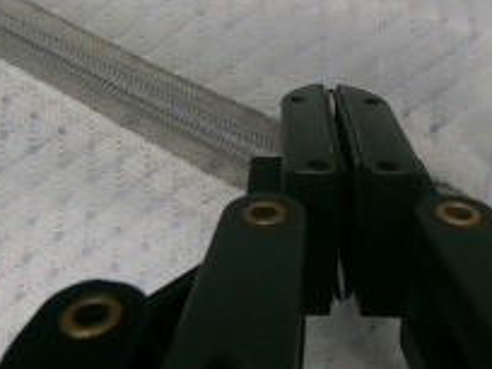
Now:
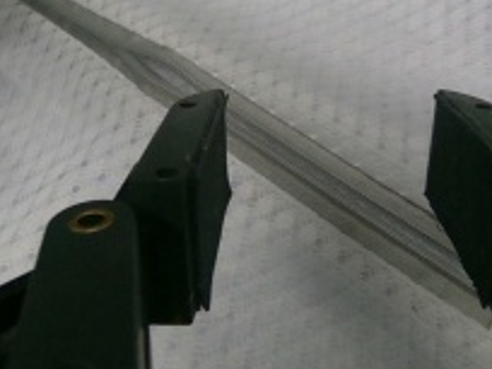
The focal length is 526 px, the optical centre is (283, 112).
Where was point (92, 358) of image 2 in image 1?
on the gripper
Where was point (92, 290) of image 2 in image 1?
on the gripper
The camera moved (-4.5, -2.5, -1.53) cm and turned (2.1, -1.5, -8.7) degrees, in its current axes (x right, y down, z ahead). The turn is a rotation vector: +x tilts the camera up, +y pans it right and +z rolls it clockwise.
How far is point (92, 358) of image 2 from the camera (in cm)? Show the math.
Match in image 1: it moves with the camera, so can't triangulate
Depth by eye: about 4.8 cm
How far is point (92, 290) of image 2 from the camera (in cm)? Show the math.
Match in image 1: it moves with the camera, so can't triangulate
Depth by eye: about 5.6 cm
